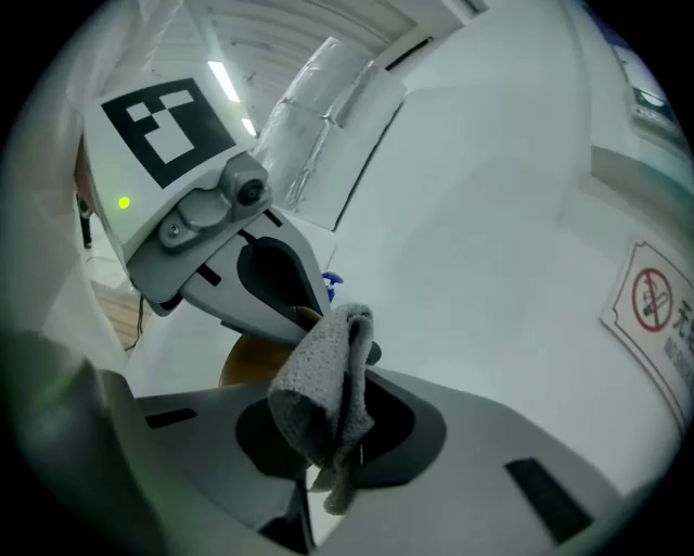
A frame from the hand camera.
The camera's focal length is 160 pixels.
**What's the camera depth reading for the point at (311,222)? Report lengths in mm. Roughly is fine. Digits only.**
571

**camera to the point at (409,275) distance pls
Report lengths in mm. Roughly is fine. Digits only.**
296

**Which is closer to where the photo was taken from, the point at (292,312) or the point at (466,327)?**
point at (292,312)

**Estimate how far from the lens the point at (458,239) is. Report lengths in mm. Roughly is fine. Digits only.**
231

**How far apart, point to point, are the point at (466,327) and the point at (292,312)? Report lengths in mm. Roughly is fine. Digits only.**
222

